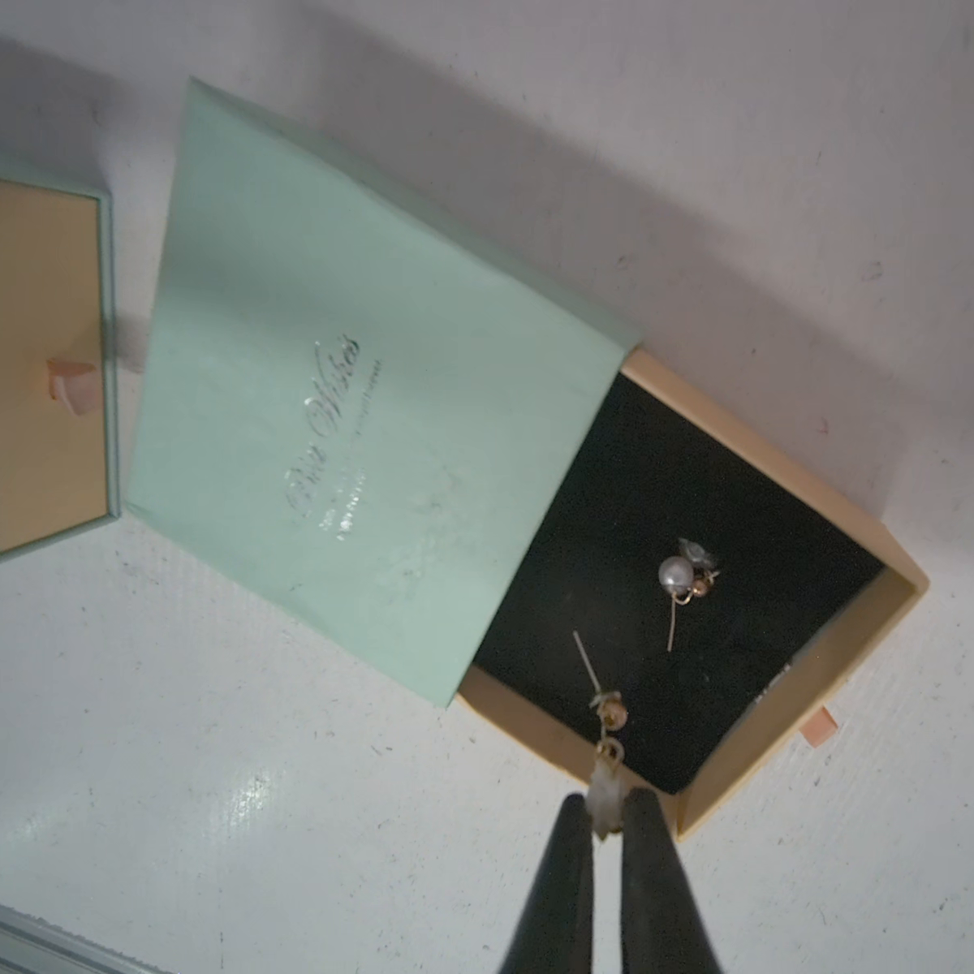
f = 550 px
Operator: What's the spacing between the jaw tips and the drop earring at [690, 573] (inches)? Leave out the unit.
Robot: 2.2
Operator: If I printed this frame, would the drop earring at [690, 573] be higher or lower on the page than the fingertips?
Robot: higher
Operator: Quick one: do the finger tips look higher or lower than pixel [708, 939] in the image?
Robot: higher
